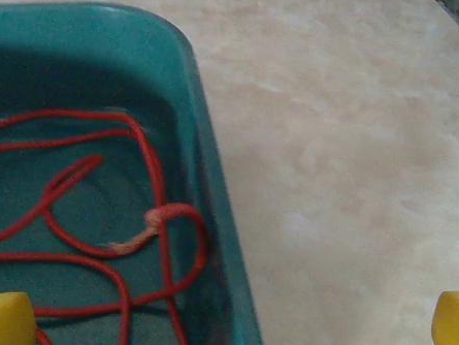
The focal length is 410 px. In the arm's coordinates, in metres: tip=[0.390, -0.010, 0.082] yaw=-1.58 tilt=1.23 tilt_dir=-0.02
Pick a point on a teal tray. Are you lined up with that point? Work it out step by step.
Teal tray: at (19, 58)
Going straight down, the gripper lands at: (234, 323)
Gap right in the image ≈ -0.111 m
Gap up in the image ≈ 0.146 m
Image right, in the arm's axes = (cos(yaw), sin(yaw)) = (cos(-1.58), sin(-1.58)) = (-0.009, -1.000)
Image up, in the arm's axes = (-sin(yaw), cos(yaw)) = (1.000, -0.009)
Move = gap right · image right + gap up · image up = -0.111 · (-0.009, -1.000) + 0.146 · (1.000, -0.009) = (0.147, 0.110) m
Goal = tip + move = (0.390, -0.010) + (0.147, 0.110) = (0.537, 0.100) m
Distance to move = √(0.147² + 0.110²) = 0.184 m
Lined up (within 0.02 m)? 0.184 ≥ 0.02, so no
